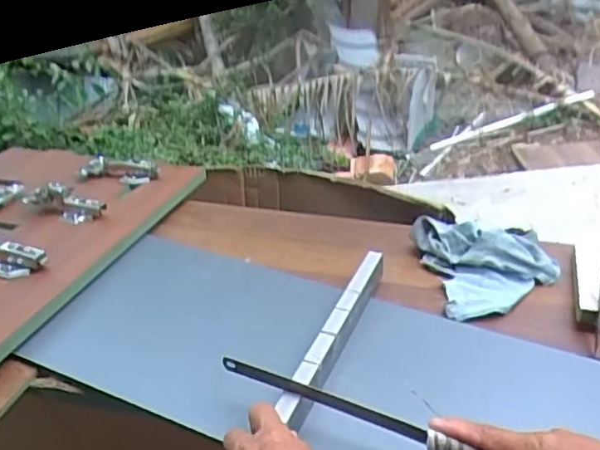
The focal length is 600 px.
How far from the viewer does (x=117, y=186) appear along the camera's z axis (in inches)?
35.88

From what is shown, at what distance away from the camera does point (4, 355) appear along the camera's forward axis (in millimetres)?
594

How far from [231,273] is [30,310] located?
8.56 inches

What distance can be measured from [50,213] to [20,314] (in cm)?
21.5

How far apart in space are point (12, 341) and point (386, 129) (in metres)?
2.230

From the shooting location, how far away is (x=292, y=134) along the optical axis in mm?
2436

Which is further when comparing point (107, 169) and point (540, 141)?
point (540, 141)

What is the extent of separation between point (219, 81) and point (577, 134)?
5.154 feet

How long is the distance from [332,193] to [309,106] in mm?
1576

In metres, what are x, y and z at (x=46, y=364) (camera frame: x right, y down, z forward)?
(-0.251, 0.138, 0.600)

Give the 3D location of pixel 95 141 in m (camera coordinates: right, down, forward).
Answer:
(-0.791, -0.322, 2.337)

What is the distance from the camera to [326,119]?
2.468 m

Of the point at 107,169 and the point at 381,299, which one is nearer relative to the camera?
the point at 381,299

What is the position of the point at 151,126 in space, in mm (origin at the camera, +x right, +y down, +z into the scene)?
(-570, -378, 2316)

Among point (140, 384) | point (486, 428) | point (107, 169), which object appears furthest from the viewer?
point (107, 169)

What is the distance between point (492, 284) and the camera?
2.233 feet

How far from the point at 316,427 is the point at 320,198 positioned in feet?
1.815

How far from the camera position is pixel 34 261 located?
2.273 feet

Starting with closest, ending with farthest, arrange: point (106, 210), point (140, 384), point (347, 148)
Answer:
1. point (140, 384)
2. point (106, 210)
3. point (347, 148)

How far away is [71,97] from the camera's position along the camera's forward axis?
213.6 centimetres

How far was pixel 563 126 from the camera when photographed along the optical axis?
8.643 ft

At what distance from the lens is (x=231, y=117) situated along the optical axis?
2.306m

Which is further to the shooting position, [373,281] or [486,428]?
[373,281]
